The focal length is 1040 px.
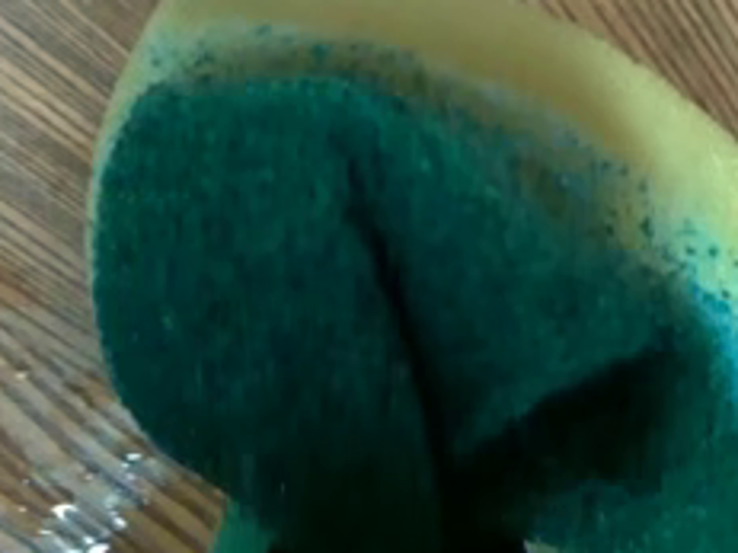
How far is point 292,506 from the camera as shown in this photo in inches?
2.94

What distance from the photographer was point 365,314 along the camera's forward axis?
2.80 inches

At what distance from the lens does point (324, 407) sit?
0.238ft

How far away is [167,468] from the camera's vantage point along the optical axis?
0.24 meters

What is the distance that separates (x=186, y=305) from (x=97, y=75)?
129mm

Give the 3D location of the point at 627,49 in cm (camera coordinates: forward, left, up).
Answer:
(21.6, -5.5, 4.8)

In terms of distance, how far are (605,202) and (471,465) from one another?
0.071 feet

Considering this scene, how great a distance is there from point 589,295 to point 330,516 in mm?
24

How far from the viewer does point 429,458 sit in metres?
0.07

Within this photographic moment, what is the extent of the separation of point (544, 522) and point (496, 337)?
16mm

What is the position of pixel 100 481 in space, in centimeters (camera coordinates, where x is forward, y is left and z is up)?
(23.5, 5.9, -4.4)

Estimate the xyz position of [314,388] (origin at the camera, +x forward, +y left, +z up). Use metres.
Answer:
(0.072, 0.004, -0.007)

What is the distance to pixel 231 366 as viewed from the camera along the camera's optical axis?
7.2 centimetres

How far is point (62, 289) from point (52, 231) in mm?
13

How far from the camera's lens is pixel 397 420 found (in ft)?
0.24

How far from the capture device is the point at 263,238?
69 millimetres

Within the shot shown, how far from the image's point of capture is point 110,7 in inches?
7.17

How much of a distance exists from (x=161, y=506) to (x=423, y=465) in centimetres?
18.1
